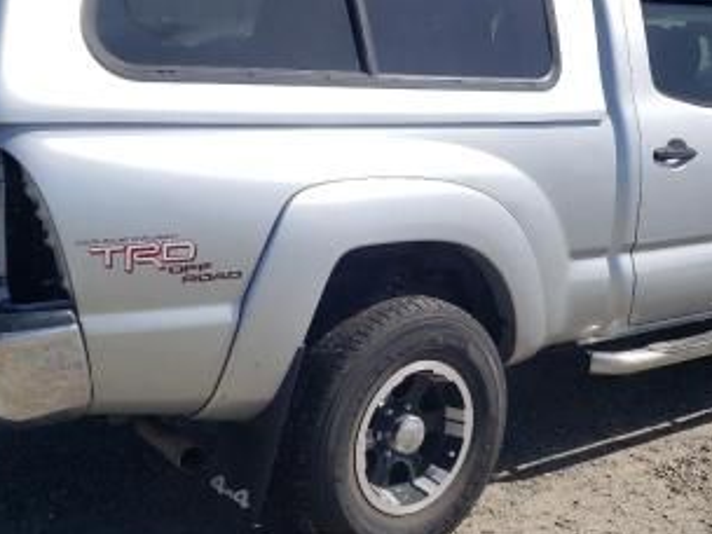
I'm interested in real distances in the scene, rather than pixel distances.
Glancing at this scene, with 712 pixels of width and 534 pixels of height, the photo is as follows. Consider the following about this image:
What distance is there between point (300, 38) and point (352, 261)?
2.27ft

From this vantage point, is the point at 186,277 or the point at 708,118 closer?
the point at 186,277

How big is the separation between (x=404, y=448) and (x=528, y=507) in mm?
821

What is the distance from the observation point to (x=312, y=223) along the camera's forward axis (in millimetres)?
3560

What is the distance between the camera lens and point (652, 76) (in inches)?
187

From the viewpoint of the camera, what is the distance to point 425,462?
4.18 m

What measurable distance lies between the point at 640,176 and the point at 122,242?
219cm

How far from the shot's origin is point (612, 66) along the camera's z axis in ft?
15.1

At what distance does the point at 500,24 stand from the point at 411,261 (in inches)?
36.3

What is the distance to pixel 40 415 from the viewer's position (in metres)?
3.26

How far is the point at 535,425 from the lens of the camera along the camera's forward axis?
5.53 metres

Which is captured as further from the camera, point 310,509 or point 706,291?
point 706,291

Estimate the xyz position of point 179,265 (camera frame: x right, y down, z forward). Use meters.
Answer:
(-0.47, 0.00, 3.34)

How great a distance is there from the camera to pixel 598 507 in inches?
183

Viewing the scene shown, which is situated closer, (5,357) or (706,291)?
(5,357)

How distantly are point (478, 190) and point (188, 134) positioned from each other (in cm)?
110

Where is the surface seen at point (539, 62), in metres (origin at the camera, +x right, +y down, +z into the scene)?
(0.65, -0.72, 4.42)

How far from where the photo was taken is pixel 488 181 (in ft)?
13.4

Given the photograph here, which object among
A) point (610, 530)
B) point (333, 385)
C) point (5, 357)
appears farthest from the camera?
point (610, 530)

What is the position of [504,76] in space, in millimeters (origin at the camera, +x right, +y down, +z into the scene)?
(510, -652, 4303)

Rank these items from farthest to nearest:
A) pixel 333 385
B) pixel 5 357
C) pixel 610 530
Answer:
pixel 610 530 → pixel 333 385 → pixel 5 357

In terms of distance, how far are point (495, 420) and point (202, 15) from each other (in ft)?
5.39

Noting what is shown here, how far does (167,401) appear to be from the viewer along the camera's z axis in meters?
3.49
